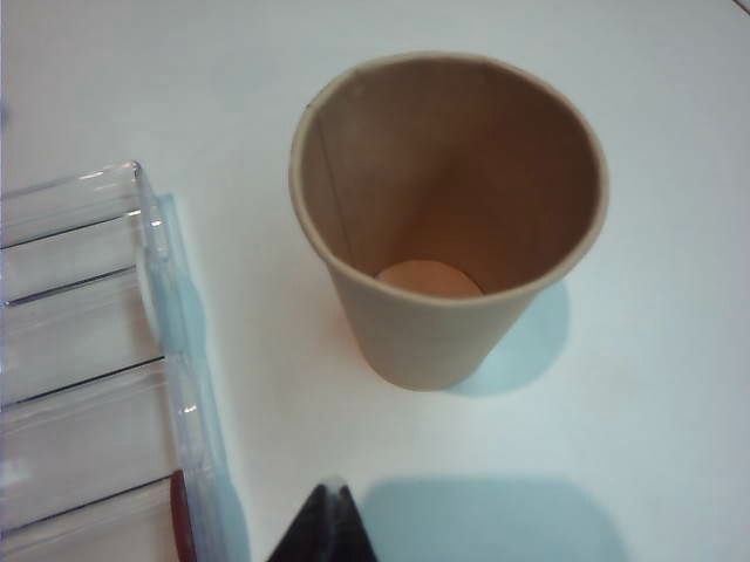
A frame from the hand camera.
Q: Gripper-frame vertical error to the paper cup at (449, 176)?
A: up by 21 millimeters
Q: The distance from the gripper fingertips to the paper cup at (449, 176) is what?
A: approximately 108 millimeters
